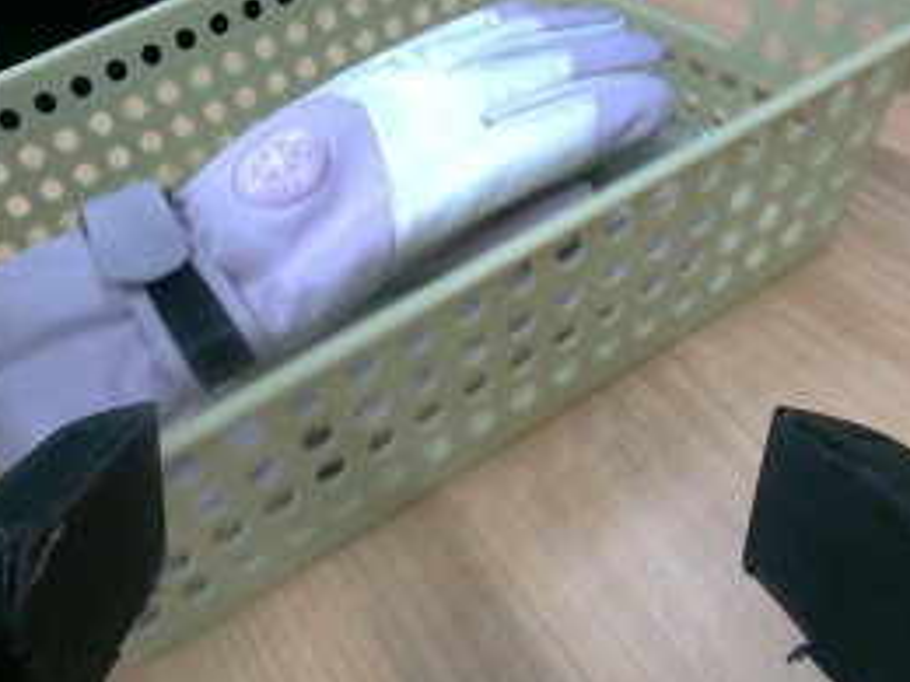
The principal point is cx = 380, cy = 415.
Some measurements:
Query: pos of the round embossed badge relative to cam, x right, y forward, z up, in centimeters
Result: [-2.8, 22.5, 7.5]
